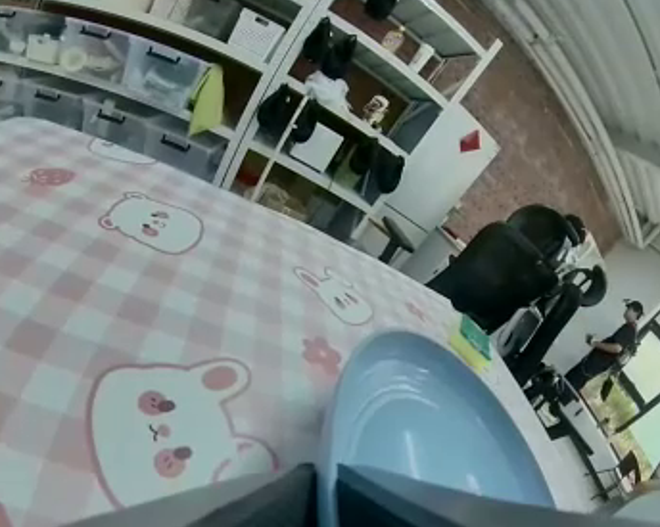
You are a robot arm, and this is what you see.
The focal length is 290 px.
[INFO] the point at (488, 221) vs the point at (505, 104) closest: point at (505, 104)
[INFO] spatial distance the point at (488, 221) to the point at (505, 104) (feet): 3.9
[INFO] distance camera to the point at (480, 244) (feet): 2.9
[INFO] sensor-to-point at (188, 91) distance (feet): 4.6
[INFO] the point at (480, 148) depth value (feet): 6.3
